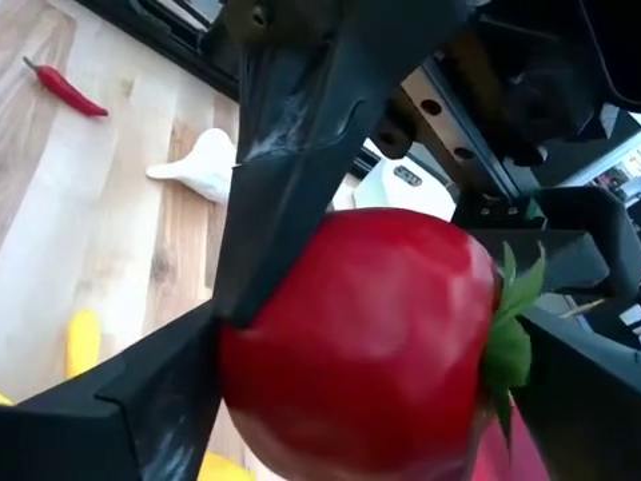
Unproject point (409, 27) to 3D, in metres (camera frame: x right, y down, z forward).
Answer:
(0.017, -0.041, 0.083)

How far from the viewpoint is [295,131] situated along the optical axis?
92 mm

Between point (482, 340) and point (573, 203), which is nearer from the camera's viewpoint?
point (482, 340)

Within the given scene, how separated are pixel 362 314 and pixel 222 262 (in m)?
0.033

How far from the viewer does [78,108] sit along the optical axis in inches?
13.73

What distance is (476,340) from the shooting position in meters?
0.081

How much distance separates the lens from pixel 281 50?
103 millimetres

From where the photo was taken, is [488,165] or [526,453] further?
[526,453]

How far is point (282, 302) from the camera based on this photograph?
8.4cm

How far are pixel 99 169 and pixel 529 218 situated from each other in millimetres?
306

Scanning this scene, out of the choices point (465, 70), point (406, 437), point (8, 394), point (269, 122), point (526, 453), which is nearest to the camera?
point (406, 437)

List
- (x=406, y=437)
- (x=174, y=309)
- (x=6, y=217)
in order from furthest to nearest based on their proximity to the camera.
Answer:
(x=174, y=309) > (x=6, y=217) > (x=406, y=437)

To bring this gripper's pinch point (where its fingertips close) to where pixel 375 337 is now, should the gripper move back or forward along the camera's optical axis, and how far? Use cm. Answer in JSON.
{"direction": "back", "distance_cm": 3.1}

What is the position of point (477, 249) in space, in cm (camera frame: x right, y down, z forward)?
(3.2, 0.2, 8.9)

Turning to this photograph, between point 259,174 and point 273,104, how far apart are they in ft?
0.060

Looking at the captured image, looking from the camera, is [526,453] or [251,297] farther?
[526,453]

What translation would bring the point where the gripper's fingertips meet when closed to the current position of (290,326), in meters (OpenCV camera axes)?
(-0.017, -0.003, -0.028)

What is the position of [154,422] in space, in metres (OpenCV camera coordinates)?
(-0.026, 0.028, 0.067)

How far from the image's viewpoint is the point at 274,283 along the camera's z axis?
85 millimetres

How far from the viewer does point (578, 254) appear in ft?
0.425

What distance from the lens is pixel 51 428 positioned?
0.046 meters

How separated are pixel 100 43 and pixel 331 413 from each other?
1.523 feet

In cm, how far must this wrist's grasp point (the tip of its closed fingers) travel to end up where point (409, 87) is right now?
6.6

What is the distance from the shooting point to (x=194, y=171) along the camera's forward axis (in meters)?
0.366

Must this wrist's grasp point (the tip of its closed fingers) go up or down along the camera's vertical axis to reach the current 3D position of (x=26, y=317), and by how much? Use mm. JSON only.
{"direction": "down", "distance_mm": 23}

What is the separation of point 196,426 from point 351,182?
579 mm
